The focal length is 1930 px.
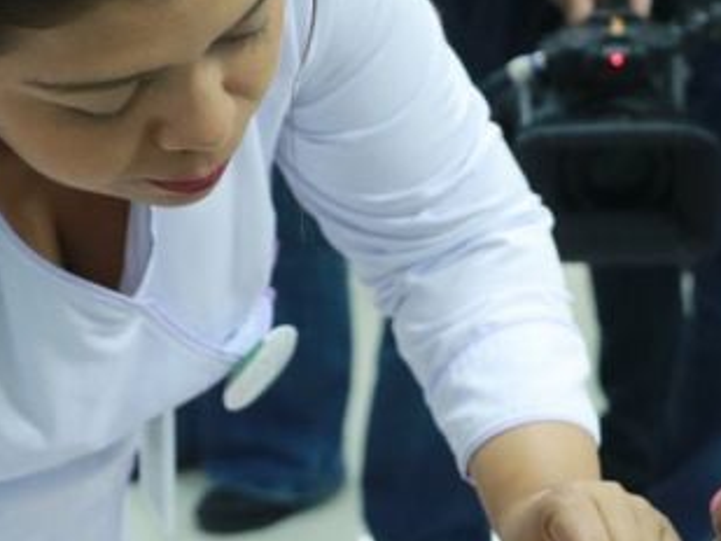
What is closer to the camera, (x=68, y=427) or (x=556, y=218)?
(x=68, y=427)

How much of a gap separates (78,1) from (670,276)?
1516 millimetres

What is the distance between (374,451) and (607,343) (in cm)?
34

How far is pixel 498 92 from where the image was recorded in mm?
1775

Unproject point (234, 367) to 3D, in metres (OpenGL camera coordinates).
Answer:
(-0.08, -0.06, -1.26)

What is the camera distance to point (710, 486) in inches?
84.3

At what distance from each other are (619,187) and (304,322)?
2.84 ft

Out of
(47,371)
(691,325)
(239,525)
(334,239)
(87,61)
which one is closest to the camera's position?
(87,61)

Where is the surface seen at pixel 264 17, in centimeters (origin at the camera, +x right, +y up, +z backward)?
(-5, 12, -95)

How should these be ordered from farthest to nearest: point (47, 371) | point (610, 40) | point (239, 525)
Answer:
point (239, 525), point (610, 40), point (47, 371)

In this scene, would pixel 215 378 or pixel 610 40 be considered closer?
pixel 215 378

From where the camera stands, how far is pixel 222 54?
3.06 ft

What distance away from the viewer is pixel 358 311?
3.17m

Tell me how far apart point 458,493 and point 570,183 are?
527mm

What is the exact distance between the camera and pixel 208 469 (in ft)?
8.58

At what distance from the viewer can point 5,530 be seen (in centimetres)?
127

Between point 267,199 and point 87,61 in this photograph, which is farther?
point 267,199

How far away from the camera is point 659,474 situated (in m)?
2.24

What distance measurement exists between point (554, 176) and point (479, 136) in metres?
0.42

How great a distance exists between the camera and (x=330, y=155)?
1254mm

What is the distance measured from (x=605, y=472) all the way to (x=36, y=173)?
4.57 ft

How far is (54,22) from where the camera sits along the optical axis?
2.83 ft

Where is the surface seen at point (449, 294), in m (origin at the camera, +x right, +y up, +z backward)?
(0.06, -0.02, -1.30)
